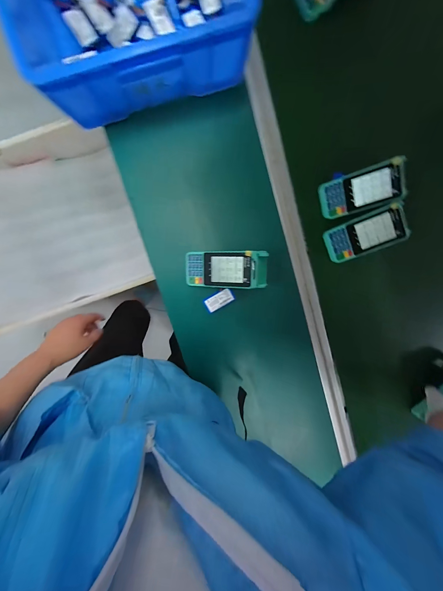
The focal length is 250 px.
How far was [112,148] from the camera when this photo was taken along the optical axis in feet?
1.622

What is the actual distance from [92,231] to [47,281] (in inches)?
8.78

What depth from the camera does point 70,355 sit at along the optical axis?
445mm

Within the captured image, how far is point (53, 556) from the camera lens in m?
0.142

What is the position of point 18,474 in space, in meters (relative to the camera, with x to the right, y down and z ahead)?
(-0.148, 0.131, 0.179)

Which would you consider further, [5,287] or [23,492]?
[5,287]

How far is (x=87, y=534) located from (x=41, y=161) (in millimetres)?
937

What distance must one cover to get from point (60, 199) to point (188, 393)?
755mm

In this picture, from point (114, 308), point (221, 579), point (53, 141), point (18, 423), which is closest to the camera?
point (221, 579)

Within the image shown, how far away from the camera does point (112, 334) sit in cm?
101.3

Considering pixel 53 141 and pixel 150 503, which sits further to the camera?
pixel 53 141

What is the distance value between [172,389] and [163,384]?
1.9 centimetres

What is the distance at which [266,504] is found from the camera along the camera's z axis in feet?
0.682

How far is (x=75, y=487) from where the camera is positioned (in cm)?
17.7

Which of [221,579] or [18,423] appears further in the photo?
[18,423]

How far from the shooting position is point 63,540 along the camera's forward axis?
149 mm

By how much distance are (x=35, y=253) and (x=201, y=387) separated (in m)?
0.738

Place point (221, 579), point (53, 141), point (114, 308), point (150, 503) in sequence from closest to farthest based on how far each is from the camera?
1. point (221, 579)
2. point (150, 503)
3. point (53, 141)
4. point (114, 308)

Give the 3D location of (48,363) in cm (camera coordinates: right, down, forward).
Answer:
(-28.8, 11.3, 41.1)

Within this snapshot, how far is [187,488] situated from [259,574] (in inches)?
2.48

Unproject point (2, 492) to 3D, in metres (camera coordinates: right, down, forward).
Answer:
(-0.146, 0.131, 0.164)

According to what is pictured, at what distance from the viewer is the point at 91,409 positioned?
33.5 cm

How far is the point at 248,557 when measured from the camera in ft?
0.493
